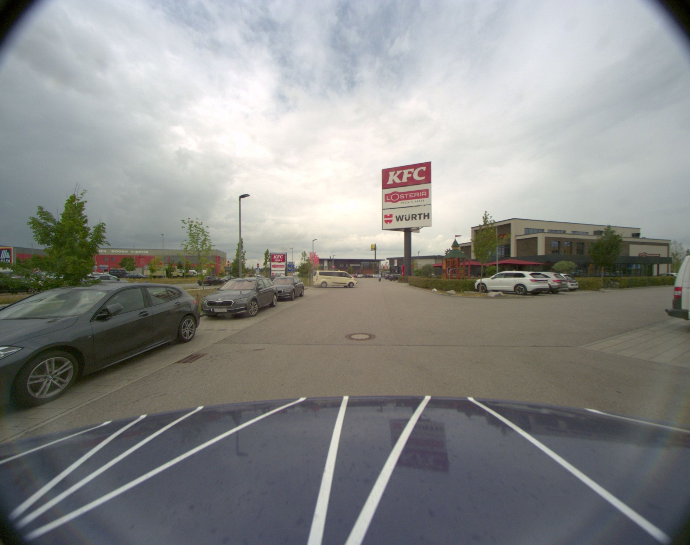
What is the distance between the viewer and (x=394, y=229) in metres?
42.9

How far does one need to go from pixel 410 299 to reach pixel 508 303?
208 inches

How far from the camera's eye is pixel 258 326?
8.01 m

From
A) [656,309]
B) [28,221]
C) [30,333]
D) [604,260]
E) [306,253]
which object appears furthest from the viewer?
[306,253]

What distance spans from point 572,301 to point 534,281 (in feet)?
8.91

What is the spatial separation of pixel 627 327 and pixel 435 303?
708cm

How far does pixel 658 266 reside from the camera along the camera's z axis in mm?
39319

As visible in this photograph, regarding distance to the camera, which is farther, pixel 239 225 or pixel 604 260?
pixel 604 260

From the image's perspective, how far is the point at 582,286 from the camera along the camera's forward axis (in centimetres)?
2113

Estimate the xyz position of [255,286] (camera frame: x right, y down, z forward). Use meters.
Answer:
(-3.72, 0.47, 9.97)

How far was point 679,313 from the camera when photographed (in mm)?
6090

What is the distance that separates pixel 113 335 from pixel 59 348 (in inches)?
26.6

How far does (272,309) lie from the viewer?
11.7 metres

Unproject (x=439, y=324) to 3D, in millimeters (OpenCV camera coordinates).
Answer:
(3037, 1598, 7897)

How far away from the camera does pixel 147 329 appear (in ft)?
14.8

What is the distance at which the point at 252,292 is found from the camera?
9.70 m

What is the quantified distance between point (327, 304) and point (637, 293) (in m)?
23.3

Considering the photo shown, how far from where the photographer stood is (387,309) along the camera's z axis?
36.7ft

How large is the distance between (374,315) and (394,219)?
3398cm

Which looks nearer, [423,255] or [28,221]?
[28,221]

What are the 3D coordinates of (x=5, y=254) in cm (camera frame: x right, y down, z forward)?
(-3864, -237, 2751)

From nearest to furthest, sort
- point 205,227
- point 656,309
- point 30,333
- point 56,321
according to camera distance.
point 30,333
point 56,321
point 656,309
point 205,227

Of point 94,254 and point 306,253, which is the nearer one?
point 94,254
